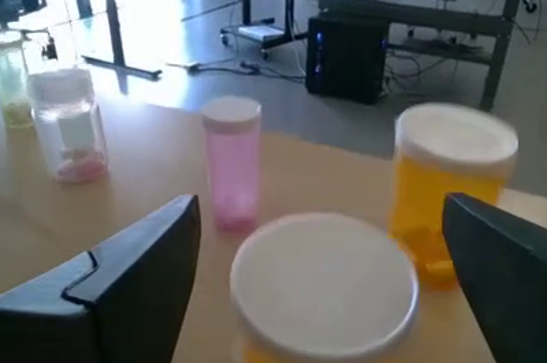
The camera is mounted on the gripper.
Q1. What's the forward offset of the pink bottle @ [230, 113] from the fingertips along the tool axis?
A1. Estimated 86 mm.

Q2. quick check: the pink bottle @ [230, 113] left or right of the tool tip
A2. left

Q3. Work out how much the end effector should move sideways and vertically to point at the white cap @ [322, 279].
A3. The move is 2 mm left and 11 mm down.

